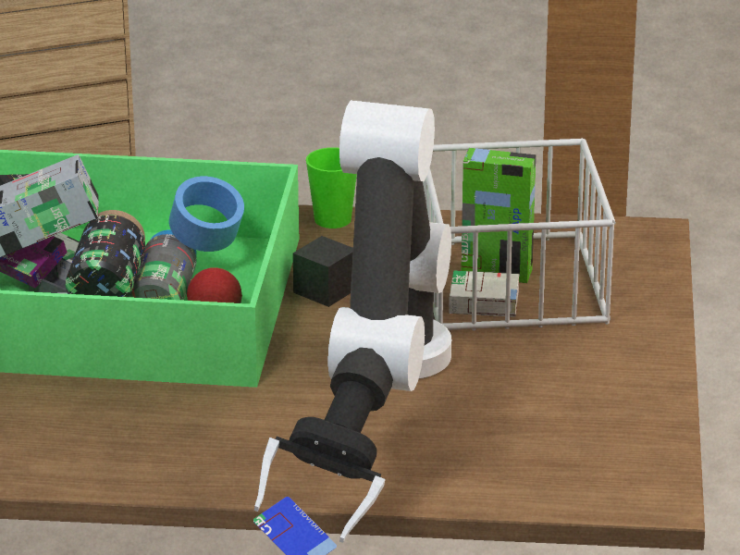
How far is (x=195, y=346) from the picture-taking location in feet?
11.167

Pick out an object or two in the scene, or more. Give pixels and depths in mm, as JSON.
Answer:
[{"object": "cup", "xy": [330, 189], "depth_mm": 3757}, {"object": "box", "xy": [499, 203], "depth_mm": 3607}]

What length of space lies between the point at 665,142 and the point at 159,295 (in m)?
2.453

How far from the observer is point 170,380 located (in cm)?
343.4

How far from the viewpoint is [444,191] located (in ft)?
18.289

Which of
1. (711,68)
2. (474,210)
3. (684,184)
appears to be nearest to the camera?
(474,210)

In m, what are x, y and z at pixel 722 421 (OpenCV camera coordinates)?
(0.641, 0.261, 4.794)

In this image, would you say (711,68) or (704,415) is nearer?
(704,415)

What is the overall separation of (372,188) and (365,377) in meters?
0.237

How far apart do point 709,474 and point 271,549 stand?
31.33 inches

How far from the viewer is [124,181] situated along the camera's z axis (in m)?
3.746

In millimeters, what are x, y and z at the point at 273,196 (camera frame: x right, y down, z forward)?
(-137, -114, 3731)

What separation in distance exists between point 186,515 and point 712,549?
4.912 ft

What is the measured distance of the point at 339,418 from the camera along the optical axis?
306.1cm

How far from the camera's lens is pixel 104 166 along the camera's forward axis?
3.737 m

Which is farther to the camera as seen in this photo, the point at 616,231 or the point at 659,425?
the point at 616,231

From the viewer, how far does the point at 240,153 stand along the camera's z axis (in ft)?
18.799

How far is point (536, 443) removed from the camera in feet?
10.852
